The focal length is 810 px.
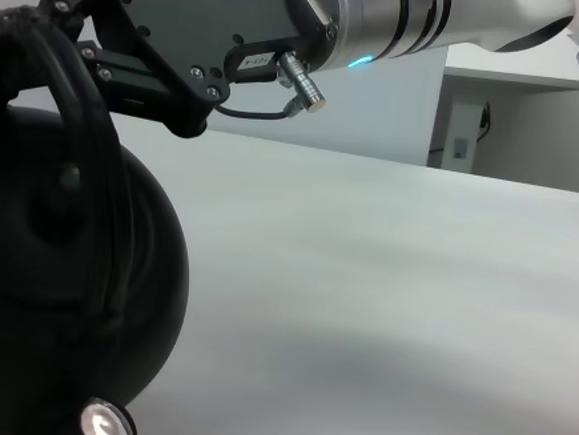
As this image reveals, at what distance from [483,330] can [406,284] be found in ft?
0.23

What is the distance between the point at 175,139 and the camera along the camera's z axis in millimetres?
845

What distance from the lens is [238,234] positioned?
62.2 cm

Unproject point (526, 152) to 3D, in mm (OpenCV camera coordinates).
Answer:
(654, -182, 2285)

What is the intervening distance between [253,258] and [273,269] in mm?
21

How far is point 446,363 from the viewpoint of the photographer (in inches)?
18.82

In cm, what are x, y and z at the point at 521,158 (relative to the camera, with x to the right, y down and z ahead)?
(64.2, -16.4, 229.6)

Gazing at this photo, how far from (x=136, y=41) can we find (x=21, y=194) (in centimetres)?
7.1

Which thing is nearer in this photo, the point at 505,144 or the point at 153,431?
the point at 153,431

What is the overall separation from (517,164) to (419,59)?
1.57 meters

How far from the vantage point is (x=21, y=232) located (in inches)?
10.02

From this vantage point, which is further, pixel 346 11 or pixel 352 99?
pixel 352 99

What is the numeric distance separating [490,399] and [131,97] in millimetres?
271

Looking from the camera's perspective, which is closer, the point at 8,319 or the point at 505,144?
the point at 8,319

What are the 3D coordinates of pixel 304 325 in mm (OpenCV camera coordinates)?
(9, 66, 502)

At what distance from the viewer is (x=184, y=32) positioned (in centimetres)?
29.9

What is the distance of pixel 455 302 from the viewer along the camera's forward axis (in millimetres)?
554

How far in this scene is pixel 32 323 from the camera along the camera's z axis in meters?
0.24

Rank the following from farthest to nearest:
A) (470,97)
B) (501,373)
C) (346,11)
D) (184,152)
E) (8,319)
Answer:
(470,97), (184,152), (501,373), (346,11), (8,319)

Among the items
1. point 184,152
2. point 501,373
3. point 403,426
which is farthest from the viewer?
point 184,152

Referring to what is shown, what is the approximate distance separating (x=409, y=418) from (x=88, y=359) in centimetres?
22.0

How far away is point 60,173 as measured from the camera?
266 millimetres

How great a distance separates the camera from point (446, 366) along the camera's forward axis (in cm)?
47.6
